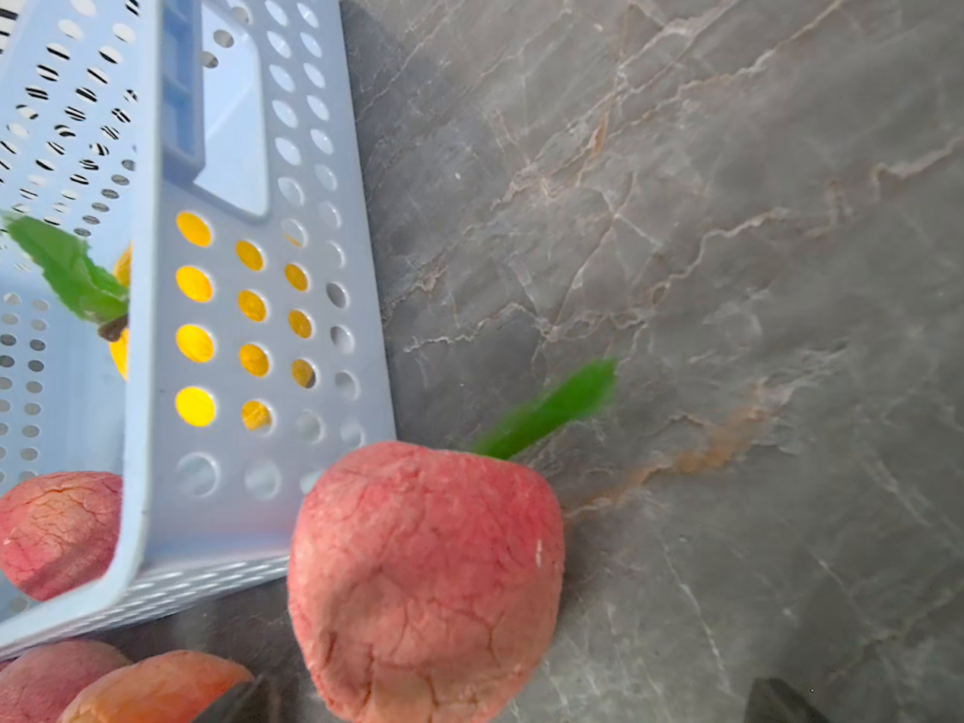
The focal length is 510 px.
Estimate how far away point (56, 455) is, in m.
0.346
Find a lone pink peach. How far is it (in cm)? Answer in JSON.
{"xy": [427, 593], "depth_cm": 9.9}
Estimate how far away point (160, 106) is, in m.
0.119
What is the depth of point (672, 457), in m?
0.122
